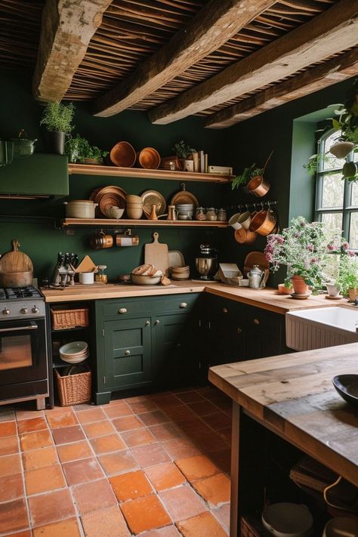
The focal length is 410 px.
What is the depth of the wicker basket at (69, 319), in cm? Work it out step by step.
Endpoints: (51, 319), (88, 318)
Physical size ≈ 31.9 cm
Size in the image = √((88 - 51)² + (319 - 318)²) = 37 px
Depth = focal length × physical size / size in the image = 410 × 31.9 / 37 = 353.5 cm
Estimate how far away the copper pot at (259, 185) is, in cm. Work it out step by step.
Endpoints: (251, 178), (265, 195)
Physical size ≈ 20.9 cm
Size in the image = √((265 - 251)² + (195 - 178)²) = 22 px
Depth = focal length × physical size / size in the image = 410 × 20.9 / 22 = 389.5 cm
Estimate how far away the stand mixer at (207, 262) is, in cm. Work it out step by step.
Endpoints: (206, 244), (206, 280)
Physical size ≈ 37.4 cm
Size in the image = 280 - 244 = 36 px
Depth = focal length × physical size / size in the image = 410 × 37.4 / 36 = 425.9 cm
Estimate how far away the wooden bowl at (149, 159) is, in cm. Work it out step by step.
Endpoints: (138, 158), (160, 158)
Physical size ≈ 23.6 cm
Size in the image = 160 - 138 = 22 px
Depth = focal length × physical size / size in the image = 410 × 23.6 / 22 = 439.8 cm
